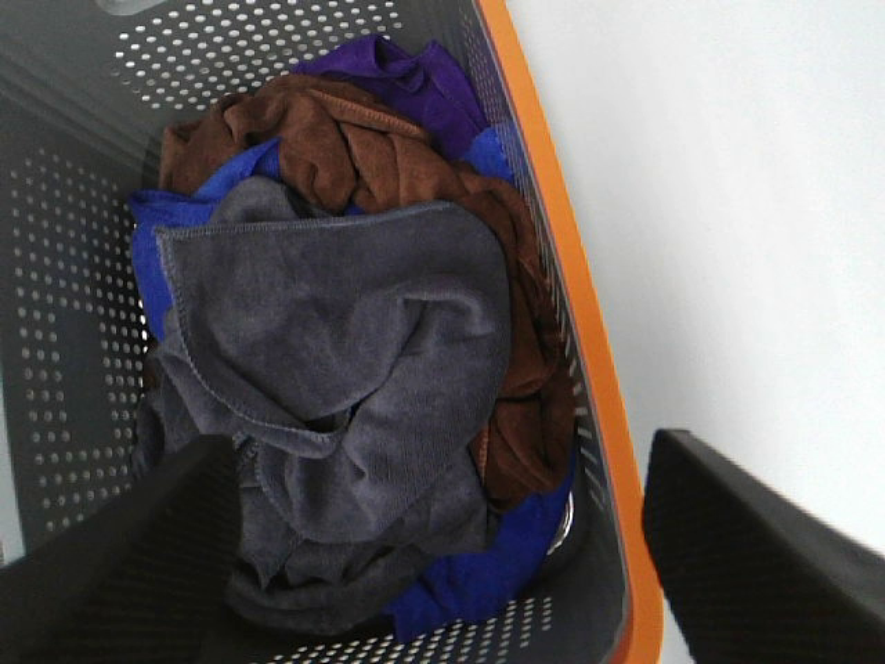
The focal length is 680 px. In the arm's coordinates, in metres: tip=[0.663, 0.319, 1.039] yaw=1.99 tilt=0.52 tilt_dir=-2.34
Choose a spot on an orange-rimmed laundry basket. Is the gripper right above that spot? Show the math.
Orange-rimmed laundry basket: pixel (97, 72)
Where the gripper would land: (525, 418)
Gap right in the image ~ -0.243 m
Gap up in the image ~ 0.192 m
Image right, in the arm's axes = (cos(yaw), sin(yaw)) = (cos(1.99), sin(1.99)) = (-0.407, 0.913)
Image up, in the arm's axes = (-sin(yaw), cos(yaw)) = (-0.913, -0.407)
Move = gap right * image right + gap up * image up = -0.243 * (-0.407, 0.913) + 0.192 * (-0.913, -0.407) = (-0.076, -0.300) m
Goal = tip + move = (0.663, 0.319) + (-0.076, -0.300) = (0.587, 0.019) m
Length of the move = sqrt((-0.076)**2 + (-0.300)**2) = 0.309 m
Lined up (within 0.02 m)? 0.309 >= 0.02, so no
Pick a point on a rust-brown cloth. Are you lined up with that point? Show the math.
Rust-brown cloth: pixel (349, 148)
Where the gripper would land: (525, 418)
Gap right in the image ~ -0.106 m
Gap up in the image ~ 0.156 m
Image right, in the arm's axes = (cos(yaw), sin(yaw)) = (cos(1.99), sin(1.99)) = (-0.407, 0.913)
Image up, in the arm's axes = (-sin(yaw), cos(yaw)) = (-0.913, -0.407)
Move = gap right * image right + gap up * image up = -0.106 * (-0.407, 0.913) + 0.156 * (-0.913, -0.407) = (-0.099, -0.160) m
Goal = tip + move = (0.663, 0.319) + (-0.099, -0.160) = (0.564, 0.159) m
Length of the move = sqrt((-0.099)**2 + (-0.160)**2) = 0.188 m
Lined up (within 0.02 m)? 0.188 >= 0.02, so no
